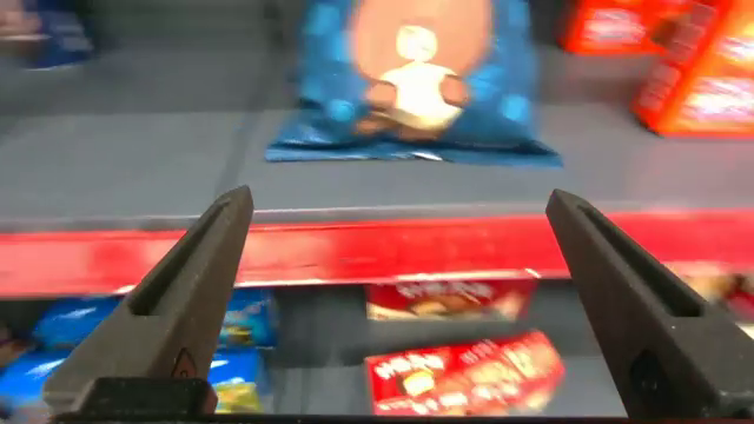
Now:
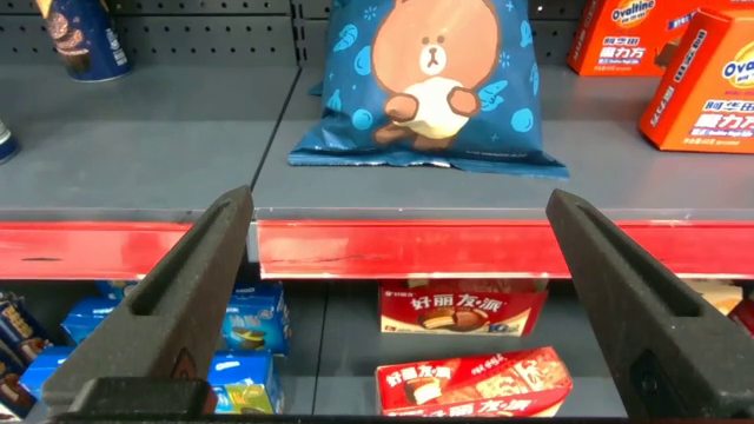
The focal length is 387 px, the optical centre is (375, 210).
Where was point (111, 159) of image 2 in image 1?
[70, 159]
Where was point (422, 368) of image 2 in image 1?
[411, 356]
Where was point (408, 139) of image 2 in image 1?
[393, 130]
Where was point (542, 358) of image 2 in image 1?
[533, 343]
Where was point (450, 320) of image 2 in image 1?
[440, 306]
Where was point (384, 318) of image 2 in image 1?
[373, 307]
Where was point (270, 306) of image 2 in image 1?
[257, 300]
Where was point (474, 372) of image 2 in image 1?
[465, 361]
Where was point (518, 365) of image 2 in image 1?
[509, 351]
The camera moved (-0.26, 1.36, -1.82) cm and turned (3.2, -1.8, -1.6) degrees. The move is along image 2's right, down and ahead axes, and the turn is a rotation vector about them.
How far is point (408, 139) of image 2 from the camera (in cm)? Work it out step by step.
In image 1: (393, 130)
Lens distortion: small
With the camera's turn undone = (393, 130) rotated by (-3.2, 1.8, 1.6) degrees = (407, 153)
Disparity in y = 153 - 139 = 14 px
Pixels from centre = 153 - 210 = -57 px
Depth = (focal length · move down - pixels from centre · move ahead) / disparity = (387 · 1.36 - (-57) · (-1.82)) / 14 = (526.32 - 103.74) / 14 = 422.58 / 14 = 30.2 cm
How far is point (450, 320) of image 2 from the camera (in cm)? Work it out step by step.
In image 1: (440, 306)
Lens distortion: small
With the camera's turn undone = (440, 306) rotated by (-3.2, 1.8, 1.6) degrees = (451, 332)
Disparity in y = 332 - 320 = 12 px
Pixels from centre = 332 - 210 = 122 px
Depth = (focal length · move down - pixels from centre · move ahead) / disparity = (387 · 1.36 - 122 · (-1.82)) / 12 = (526.32 - (-222.04)) / 12 = 748.36 / 12 = 62.4 cm
